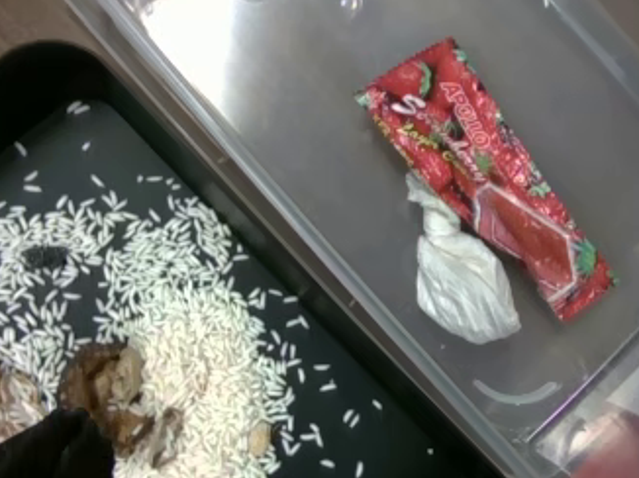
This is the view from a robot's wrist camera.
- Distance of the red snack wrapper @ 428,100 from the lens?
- 0.281 meters
